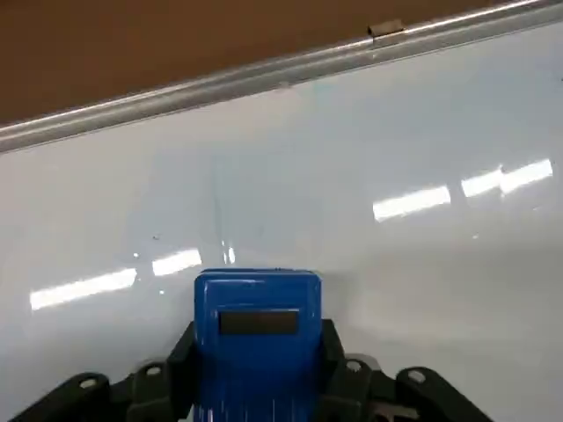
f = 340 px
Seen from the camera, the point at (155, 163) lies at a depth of 18.4 cm.
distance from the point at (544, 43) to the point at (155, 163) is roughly 21.3 cm
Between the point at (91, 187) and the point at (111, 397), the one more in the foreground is the point at (111, 397).
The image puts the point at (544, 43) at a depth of 17.5 cm.
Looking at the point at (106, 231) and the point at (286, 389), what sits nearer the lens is the point at (286, 389).
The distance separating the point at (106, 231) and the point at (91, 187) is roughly 2.7 cm.
